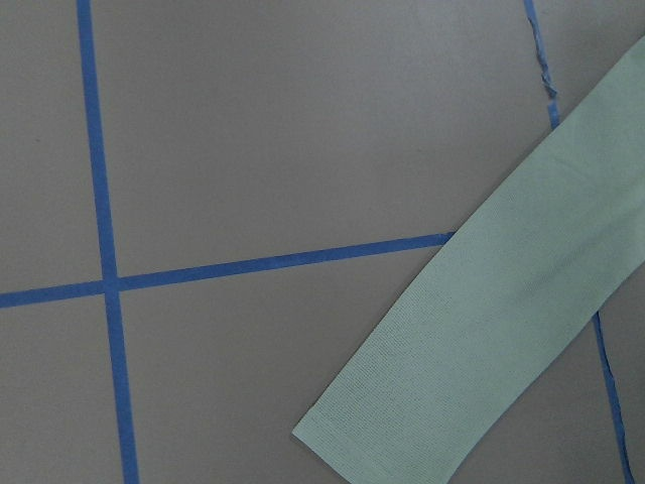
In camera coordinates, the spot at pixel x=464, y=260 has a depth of 39.9 centimetres.
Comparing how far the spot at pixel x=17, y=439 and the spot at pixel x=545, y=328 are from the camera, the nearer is the spot at pixel x=17, y=439.
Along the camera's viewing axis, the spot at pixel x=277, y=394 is 35.4 centimetres out.
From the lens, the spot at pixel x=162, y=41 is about 36.9 centimetres away.
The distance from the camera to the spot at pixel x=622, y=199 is 44.4 centimetres.
